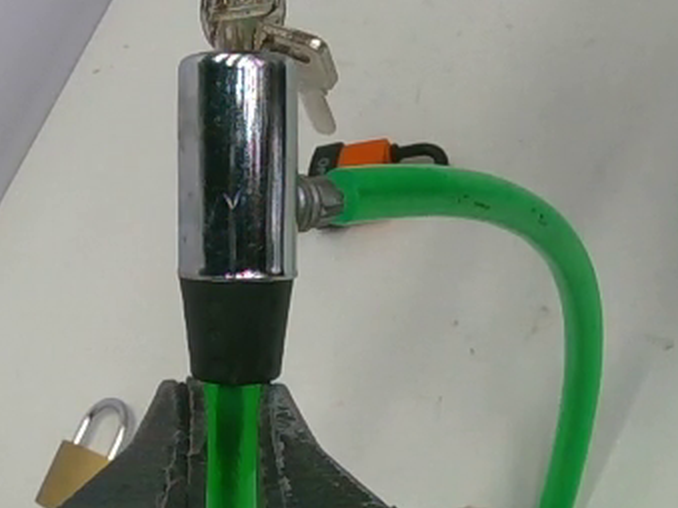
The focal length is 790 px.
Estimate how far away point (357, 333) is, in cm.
38.7
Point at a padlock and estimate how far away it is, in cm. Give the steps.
Location: (65, 471)
Edges: (43, 507), (124, 403)
Apparent size = √((124 − 43)² + (507 − 403)²) = 132 px
Real size ≈ 7.3 cm
Distance from the camera = focal length × real size ÷ apparent size = 790 × 7.3 ÷ 132 = 43.7 cm
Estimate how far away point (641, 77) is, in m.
0.355
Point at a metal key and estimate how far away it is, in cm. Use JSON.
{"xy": [319, 75], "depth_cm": 15.7}
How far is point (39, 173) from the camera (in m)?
0.636
